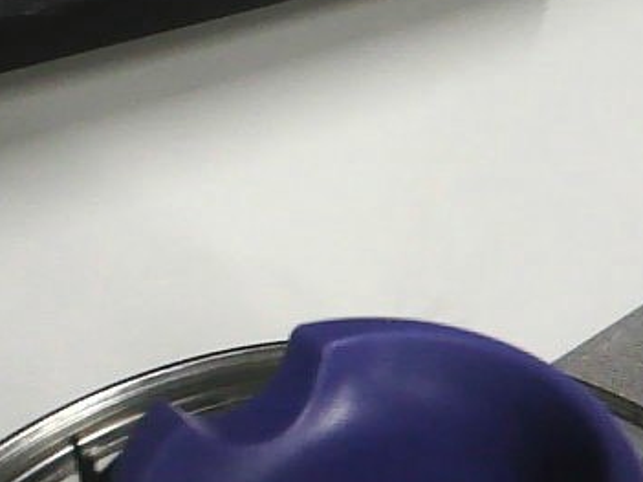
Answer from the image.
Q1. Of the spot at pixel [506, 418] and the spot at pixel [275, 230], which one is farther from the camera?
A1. The spot at pixel [275, 230]

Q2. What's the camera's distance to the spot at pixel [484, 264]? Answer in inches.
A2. About 20.5 inches

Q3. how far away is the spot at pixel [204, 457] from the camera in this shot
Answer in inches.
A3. About 3.9 inches

